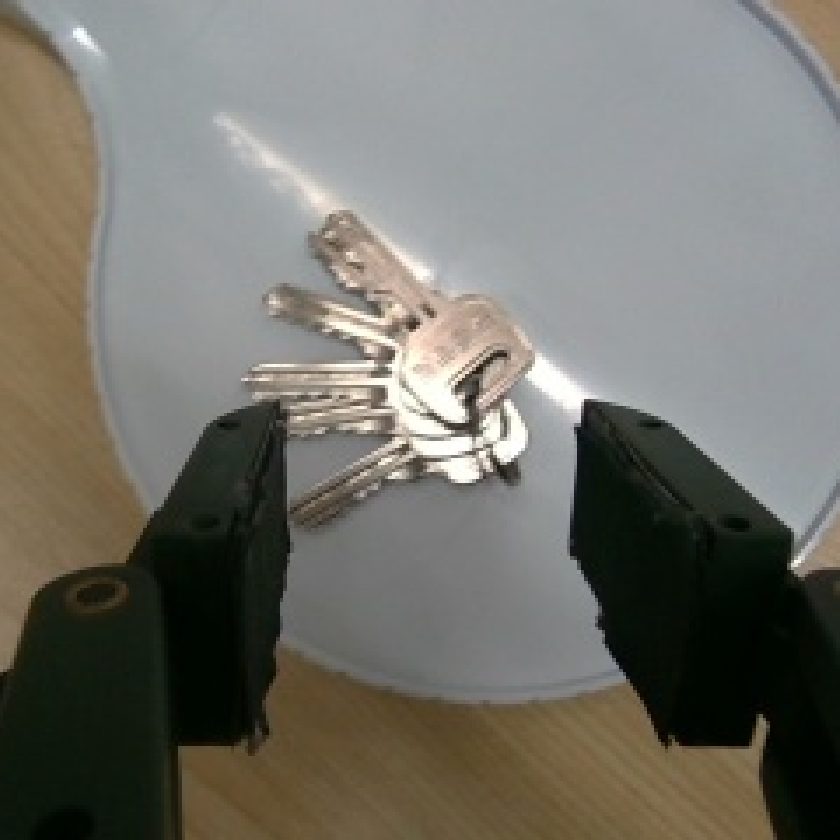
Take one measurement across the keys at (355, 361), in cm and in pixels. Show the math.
Real span ~ 5.8 cm
Opposite edges: (251, 385), (514, 326)
Span in the image = sqrt((514 - 251)**2 + (385 - 326)**2) = 270 px
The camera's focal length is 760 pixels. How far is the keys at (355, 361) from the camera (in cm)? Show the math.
Depth = focal length * real span / span in the image = 760 * 5.8 / 270 = 16.3 cm
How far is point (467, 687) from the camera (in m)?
0.16
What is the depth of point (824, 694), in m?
0.06
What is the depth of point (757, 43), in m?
0.16
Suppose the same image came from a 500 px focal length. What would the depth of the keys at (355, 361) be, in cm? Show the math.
Depth = focal length * real span / span in the image = 500 * 5.8 / 270 = 10.7 cm
